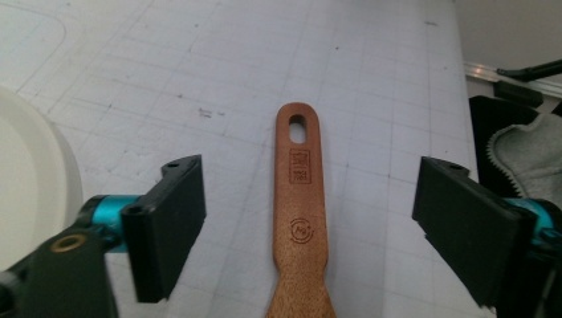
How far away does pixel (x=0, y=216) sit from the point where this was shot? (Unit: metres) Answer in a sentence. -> Pixel (x=0, y=216) is at a depth of 0.123 metres.
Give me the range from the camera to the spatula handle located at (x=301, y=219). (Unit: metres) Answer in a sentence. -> The z-distance from the camera to the spatula handle located at (x=301, y=219) is 0.137 metres.
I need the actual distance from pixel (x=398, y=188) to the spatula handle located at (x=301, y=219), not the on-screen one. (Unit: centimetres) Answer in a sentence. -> Between pixel (x=398, y=188) and the spatula handle located at (x=301, y=219), the distance is 5.9 centimetres.
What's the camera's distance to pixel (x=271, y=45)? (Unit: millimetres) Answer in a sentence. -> The estimated depth of pixel (x=271, y=45) from the camera is 206 millimetres.
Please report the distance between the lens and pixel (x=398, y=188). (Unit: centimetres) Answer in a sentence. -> The estimated depth of pixel (x=398, y=188) from the camera is 15.6 centimetres.
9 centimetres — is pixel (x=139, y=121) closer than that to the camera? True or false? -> false
